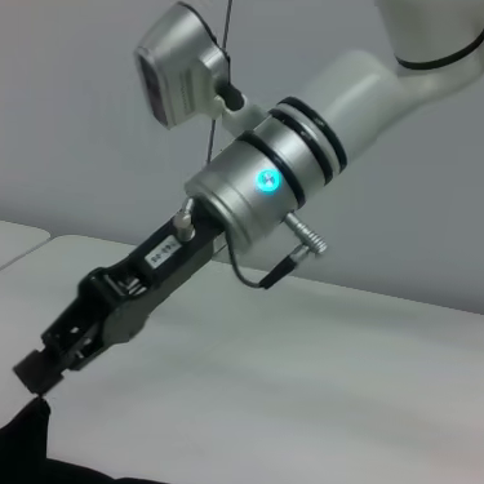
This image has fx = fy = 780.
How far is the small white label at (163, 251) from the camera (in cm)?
46.8
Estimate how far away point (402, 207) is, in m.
0.84
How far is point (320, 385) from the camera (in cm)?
62.1
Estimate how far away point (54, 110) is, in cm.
90.6
